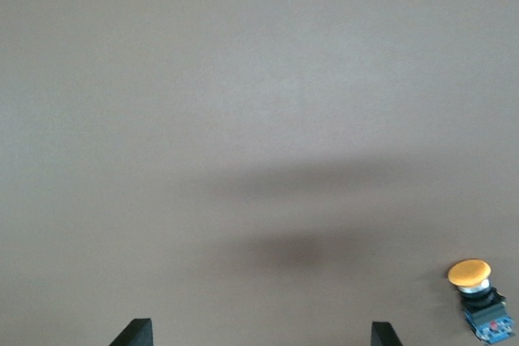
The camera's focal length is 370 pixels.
Do you know how wide the orange-yellow cap is, in millimetres?
36 millimeters
Let me know the depth of the orange-yellow cap. [millimetres]
359 millimeters
